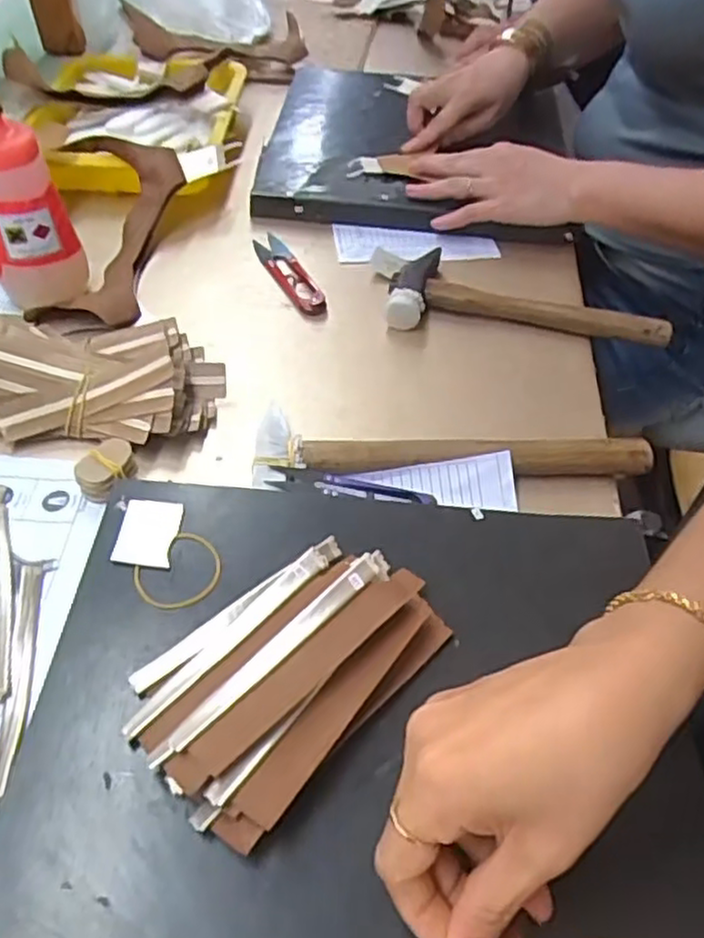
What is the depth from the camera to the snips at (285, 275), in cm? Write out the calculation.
Edge pixels: (254, 239), (314, 317)
Real size parallel to the image plane: about 8.3 cm
Apparent size = sqrt((314 - 254)^2 + (317 - 239)^2) = 98 px
Focal length: about 710 px
Distance from the camera = focal length * real size / apparent size = 710 * 8.3 / 98 = 60.1 cm
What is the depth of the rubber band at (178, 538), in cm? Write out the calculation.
Edge pixels: (143, 602), (216, 548)
Real size parallel to the image plane: about 4.8 cm
Apparent size = sqrt((216 - 143)^2 + (602 - 548)^2) = 91 px
Distance from the camera = focal length * real size / apparent size = 710 * 4.8 / 91 = 37.5 cm
